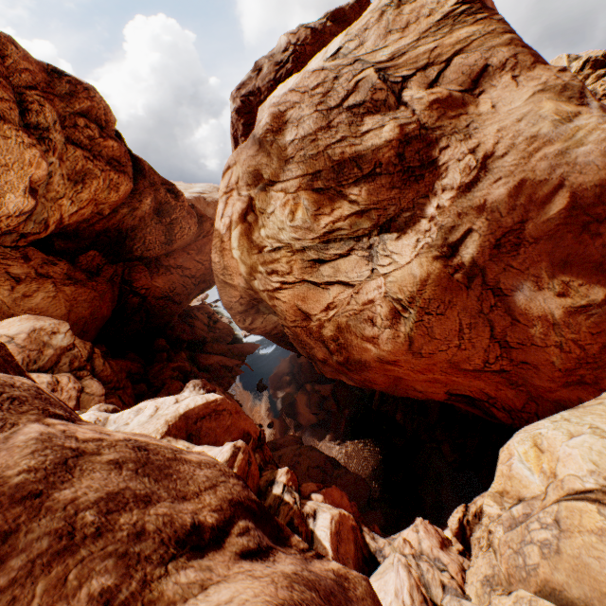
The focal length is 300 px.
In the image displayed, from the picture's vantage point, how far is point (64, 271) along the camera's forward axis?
2822 centimetres

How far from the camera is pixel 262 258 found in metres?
19.3

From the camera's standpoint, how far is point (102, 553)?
2920 mm

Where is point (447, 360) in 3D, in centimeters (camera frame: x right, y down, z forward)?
(693, 275, 1453)

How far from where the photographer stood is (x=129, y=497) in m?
3.71

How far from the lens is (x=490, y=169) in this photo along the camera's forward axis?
13570 mm

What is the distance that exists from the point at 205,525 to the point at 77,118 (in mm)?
29650

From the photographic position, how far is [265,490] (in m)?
11.8

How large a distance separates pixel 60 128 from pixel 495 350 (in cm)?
3148

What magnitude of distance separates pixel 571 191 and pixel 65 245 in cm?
3639

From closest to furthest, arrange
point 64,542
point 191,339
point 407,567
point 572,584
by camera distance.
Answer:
point 64,542 < point 572,584 < point 407,567 < point 191,339

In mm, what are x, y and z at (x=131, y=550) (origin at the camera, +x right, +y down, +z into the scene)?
(-1746, 2515, 3078)

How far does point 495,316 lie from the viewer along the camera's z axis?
13.8m

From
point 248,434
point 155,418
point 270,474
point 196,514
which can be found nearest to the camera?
point 196,514

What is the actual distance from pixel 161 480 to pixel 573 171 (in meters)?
16.8

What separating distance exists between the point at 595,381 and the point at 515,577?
900 cm

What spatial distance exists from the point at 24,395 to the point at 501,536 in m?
13.1

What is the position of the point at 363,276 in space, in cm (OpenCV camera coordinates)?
(317, -142, 1597)

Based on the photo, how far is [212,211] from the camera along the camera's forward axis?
40.2 meters

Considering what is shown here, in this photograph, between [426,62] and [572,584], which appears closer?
[572,584]

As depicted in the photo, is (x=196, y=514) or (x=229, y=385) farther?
(x=229, y=385)

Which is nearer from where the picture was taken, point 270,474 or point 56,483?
point 56,483

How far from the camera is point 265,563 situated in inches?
157
